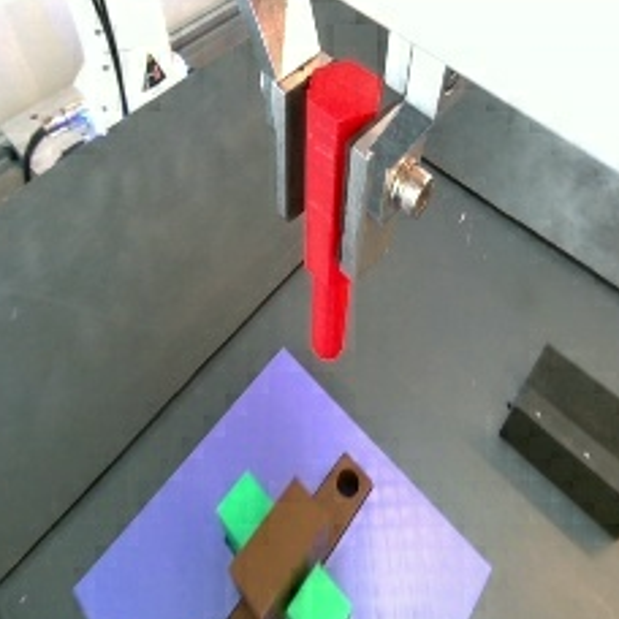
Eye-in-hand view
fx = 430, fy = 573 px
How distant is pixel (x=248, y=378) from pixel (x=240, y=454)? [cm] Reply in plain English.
The actual distance between pixel (x=240, y=454) and pixel (x=248, y=378) is close to 10.6 cm.
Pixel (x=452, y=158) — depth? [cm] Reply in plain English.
The picture puts pixel (x=452, y=158) at a depth of 62.4 cm.
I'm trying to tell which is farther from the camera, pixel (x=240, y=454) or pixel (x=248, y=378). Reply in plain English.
From the camera's viewpoint, the farther of pixel (x=240, y=454) and pixel (x=248, y=378) is pixel (x=248, y=378).
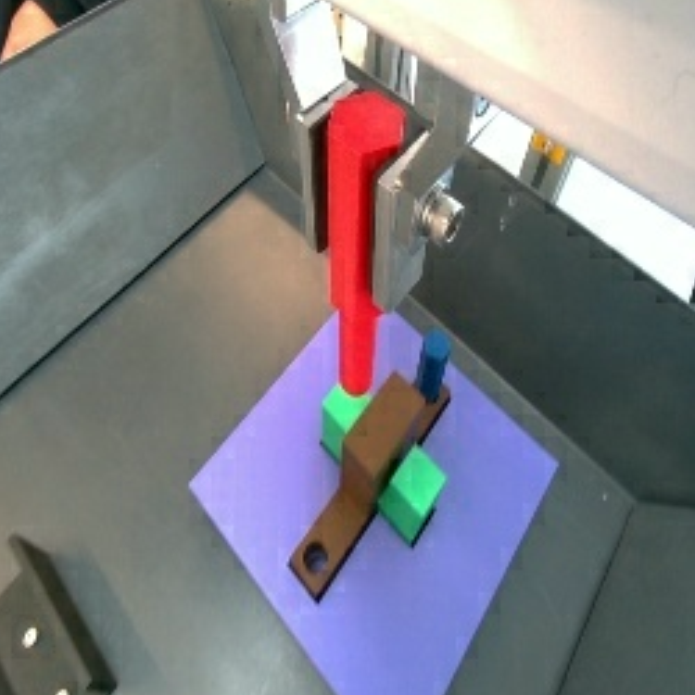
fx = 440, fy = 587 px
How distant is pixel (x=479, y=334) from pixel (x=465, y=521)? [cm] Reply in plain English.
The actual distance between pixel (x=465, y=521) and pixel (x=479, y=334) is close to 17.0 cm.
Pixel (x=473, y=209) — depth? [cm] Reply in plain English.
The picture puts pixel (x=473, y=209) at a depth of 40.6 cm.
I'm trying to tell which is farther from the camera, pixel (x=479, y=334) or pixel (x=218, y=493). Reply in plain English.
From the camera's viewpoint, the farther of pixel (x=479, y=334) and pixel (x=218, y=493) is pixel (x=479, y=334).
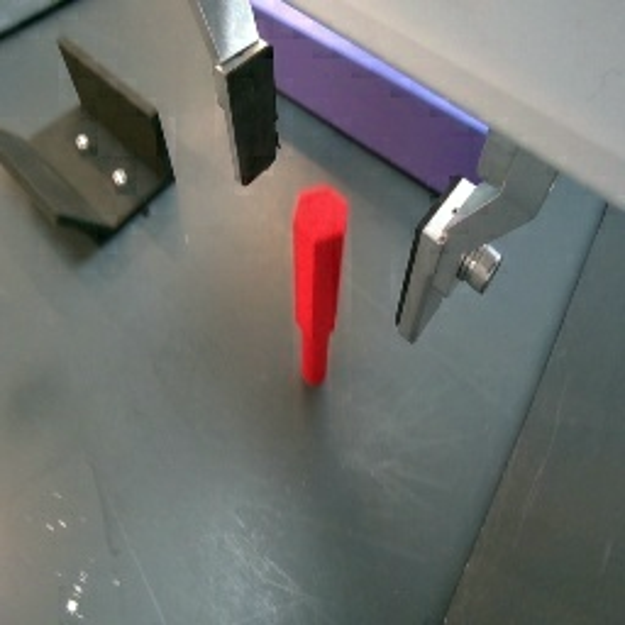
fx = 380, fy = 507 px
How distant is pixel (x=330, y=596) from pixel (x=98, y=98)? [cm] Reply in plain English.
The actual distance between pixel (x=98, y=98) and pixel (x=330, y=596) is close to 31.5 cm.
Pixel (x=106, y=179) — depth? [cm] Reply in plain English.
The picture puts pixel (x=106, y=179) at a depth of 29.4 cm.
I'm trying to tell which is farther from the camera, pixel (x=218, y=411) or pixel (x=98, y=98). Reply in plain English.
From the camera's viewpoint, the farther of pixel (x=218, y=411) and pixel (x=98, y=98) is pixel (x=98, y=98).
